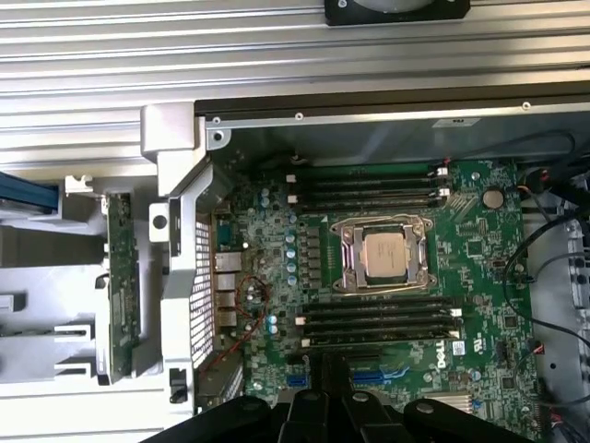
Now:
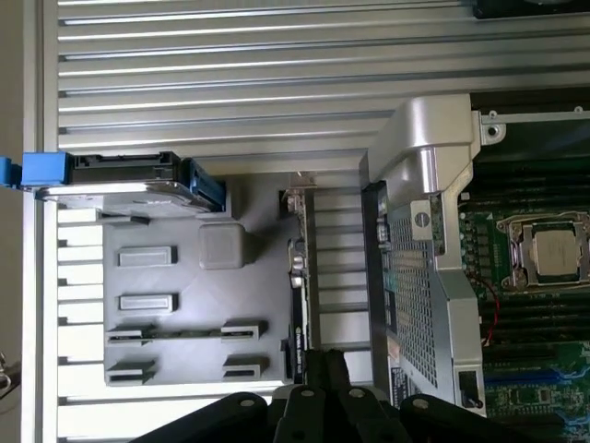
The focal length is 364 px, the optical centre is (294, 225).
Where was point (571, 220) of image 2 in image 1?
[402, 222]
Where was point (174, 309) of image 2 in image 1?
[18, 309]
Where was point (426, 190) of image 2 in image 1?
[160, 194]
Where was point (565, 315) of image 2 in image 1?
[394, 316]
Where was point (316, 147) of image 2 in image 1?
hidden
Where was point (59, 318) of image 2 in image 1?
out of view
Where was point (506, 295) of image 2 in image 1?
[338, 297]
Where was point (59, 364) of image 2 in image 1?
out of view
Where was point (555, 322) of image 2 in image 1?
[384, 323]
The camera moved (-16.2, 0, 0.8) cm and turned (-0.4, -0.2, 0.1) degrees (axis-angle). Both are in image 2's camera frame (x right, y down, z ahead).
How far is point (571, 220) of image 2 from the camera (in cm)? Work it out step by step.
Same point in image 1: (402, 222)
Lens distortion: small
With the camera's turn undone = (402, 222) rotated by (0.4, 0.2, -0.1) degrees = (403, 219)
Disparity in x = 403 − 571 = -168 px
Pixels from centre = 403 − 294 = 109 px
Depth = (focal length × move right − pixels from centre × move ahead) ÷ disparity = (364 × (-16.2) − 109 × 0.8) ÷ (-168) = (-5896.8 − 87.2) ÷ (-168) = -5984 ÷ (-168) = 35.6 cm
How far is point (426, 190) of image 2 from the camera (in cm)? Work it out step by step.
Same point in image 1: (160, 194)
Lens distortion: small
With the camera's turn undone = (160, 194) rotated by (0.4, 0.2, -0.1) degrees = (161, 192)
Disparity in x = 161 − 426 = -265 px
Pixels from centre = 161 − 294 = -133 px
Depth = (focal length × move right − pixels from centre × move ahead) ÷ disparity = (364 × (-16.2) − (-133) × 0.8) ÷ (-265) = (-5896.8 − (-106.4)) ÷ (-265) = -5790.4 ÷ (-265) = 21.9 cm
